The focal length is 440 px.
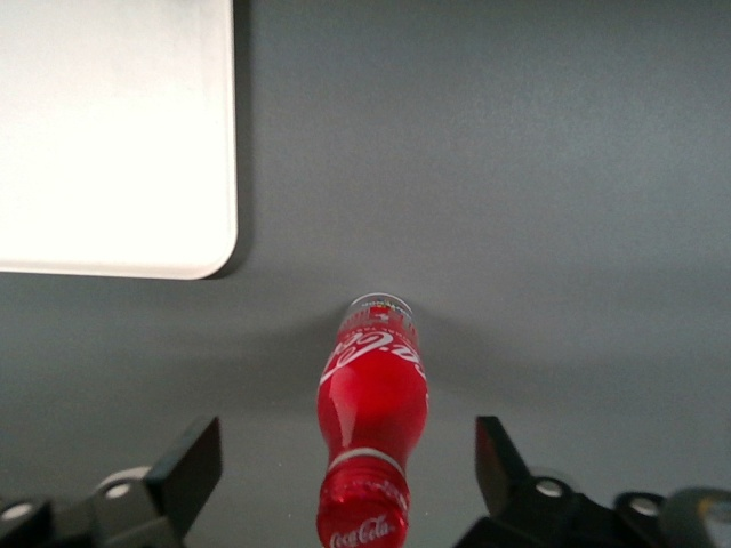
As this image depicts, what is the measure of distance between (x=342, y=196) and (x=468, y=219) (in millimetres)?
84

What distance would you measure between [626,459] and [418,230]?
228 millimetres

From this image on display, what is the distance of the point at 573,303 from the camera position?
297 millimetres

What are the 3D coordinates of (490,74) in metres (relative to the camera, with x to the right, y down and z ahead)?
(0.074, -0.124, 0.271)

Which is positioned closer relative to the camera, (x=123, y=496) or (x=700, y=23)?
(x=123, y=496)

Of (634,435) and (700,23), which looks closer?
(700,23)

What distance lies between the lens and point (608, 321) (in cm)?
29.9

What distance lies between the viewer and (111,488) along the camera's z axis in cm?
9.7

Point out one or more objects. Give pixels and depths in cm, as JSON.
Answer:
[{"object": "bottle", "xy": [371, 428], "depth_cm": 15.6}]

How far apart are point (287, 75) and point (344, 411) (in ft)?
0.685

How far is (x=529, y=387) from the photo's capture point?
0.308 m

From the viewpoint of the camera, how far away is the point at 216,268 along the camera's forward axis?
0.294 meters

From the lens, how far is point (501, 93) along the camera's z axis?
0.272 meters

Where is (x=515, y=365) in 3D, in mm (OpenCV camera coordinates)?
(101, 63, 305)

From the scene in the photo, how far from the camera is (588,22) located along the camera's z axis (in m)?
0.264

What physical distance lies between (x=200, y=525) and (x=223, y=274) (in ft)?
0.646

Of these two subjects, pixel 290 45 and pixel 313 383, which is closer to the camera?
pixel 290 45

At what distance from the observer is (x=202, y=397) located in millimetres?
312
